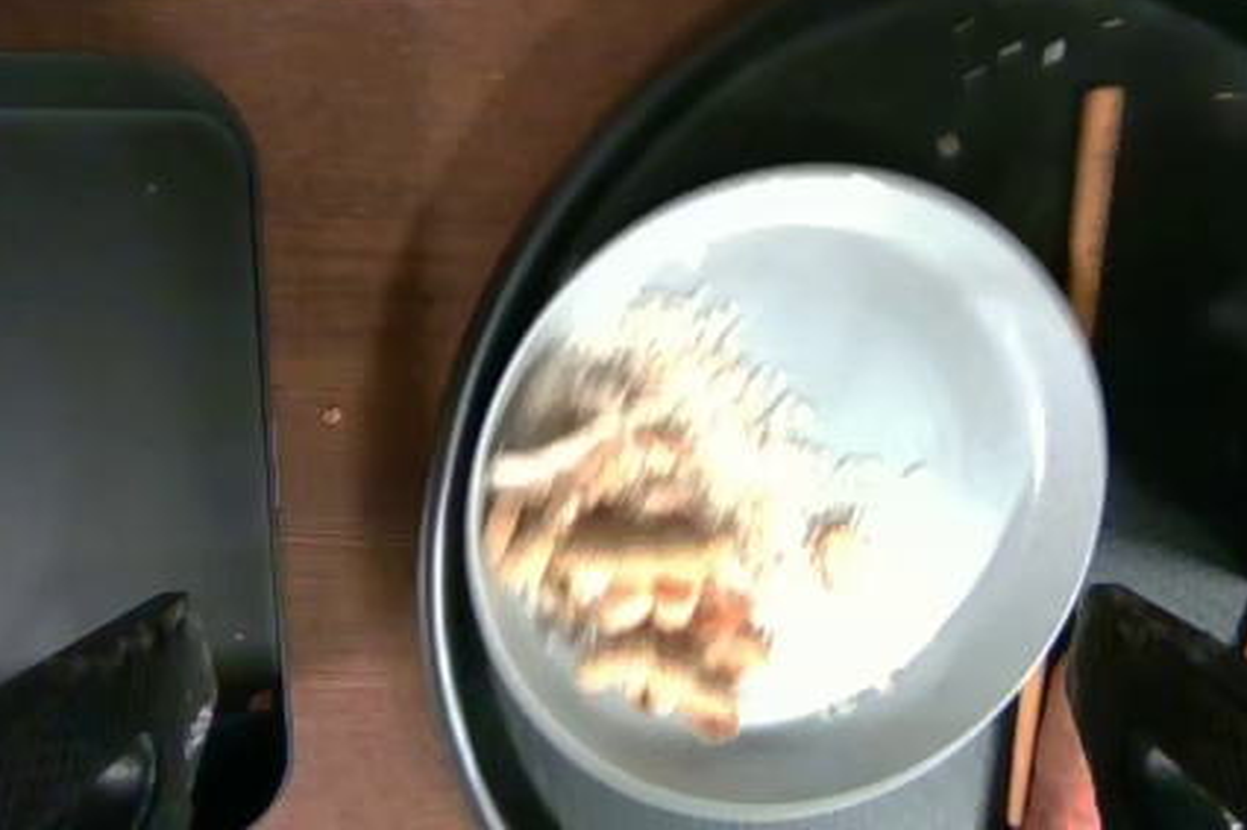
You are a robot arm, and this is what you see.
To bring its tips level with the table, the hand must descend 177 millimetres.
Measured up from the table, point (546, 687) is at 15 millimetres.
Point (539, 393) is 16 millimetres above the table.
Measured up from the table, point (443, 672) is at 19 millimetres.
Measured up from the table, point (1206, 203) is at 0 millimetres.
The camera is 265 millimetres above the table.
